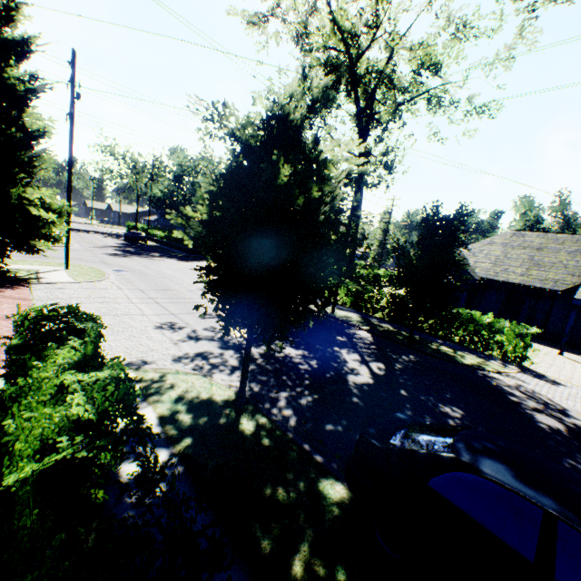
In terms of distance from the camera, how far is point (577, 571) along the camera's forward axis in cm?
259

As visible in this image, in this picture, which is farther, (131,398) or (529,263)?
(529,263)

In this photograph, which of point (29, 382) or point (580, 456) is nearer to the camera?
point (29, 382)

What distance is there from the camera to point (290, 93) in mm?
4543

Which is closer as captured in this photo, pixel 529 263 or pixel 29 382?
pixel 29 382

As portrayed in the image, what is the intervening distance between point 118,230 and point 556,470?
3121 inches

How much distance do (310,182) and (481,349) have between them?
1403cm

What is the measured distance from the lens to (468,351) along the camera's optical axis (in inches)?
535

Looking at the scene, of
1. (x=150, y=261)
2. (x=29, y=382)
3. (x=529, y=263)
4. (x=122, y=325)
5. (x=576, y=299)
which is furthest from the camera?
(x=150, y=261)

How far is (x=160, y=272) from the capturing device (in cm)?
2150

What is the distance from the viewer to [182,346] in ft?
30.2

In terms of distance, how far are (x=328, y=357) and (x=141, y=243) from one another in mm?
39849

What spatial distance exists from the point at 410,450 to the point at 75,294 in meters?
14.2

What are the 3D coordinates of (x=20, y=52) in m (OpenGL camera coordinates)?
(-11.32, 9.99, -12.18)

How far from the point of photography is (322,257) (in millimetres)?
4590

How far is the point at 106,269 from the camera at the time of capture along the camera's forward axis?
770 inches

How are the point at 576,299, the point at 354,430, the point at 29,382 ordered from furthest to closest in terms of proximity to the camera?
the point at 576,299
the point at 354,430
the point at 29,382

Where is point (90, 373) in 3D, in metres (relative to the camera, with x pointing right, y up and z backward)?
(-2.57, -1.07, -3.73)

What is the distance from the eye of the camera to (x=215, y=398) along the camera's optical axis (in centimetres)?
651

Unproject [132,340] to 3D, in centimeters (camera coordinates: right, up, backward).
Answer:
(-484, -155, -893)

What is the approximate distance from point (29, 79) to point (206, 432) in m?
17.8

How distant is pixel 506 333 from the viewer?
13047 mm

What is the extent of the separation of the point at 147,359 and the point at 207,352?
1.73 metres
